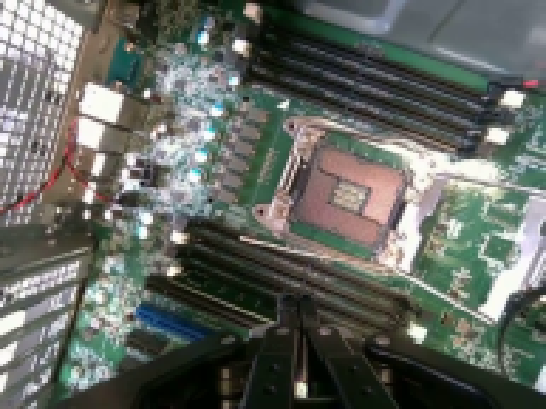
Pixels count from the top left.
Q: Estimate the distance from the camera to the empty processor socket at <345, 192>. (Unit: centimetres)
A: 20.1
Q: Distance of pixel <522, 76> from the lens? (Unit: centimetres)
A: 17.4
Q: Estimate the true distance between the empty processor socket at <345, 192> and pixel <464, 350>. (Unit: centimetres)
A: 12.0
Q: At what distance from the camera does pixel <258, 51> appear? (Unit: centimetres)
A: 19.2
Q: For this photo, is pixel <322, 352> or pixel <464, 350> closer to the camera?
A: pixel <322, 352>
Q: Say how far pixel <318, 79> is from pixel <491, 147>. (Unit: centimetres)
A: 10.0
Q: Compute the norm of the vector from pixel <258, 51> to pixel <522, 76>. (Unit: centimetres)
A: 14.2
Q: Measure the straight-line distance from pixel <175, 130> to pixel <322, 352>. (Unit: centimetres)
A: 16.5
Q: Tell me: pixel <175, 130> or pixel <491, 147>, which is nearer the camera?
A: pixel <491, 147>
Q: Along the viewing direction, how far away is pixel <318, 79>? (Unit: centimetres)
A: 19.6
